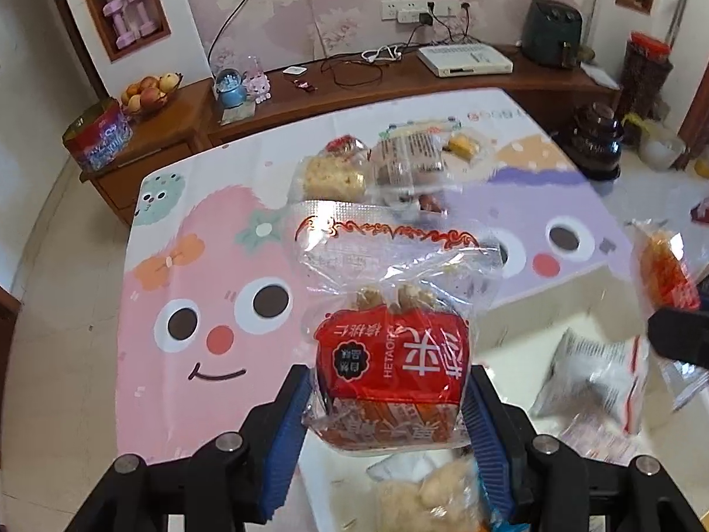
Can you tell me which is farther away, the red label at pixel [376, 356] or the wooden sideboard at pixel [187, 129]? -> wooden sideboard
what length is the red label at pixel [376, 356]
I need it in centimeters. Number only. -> 4
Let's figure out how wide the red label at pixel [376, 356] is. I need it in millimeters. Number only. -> 24
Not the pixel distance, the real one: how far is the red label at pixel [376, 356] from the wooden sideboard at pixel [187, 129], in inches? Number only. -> 45
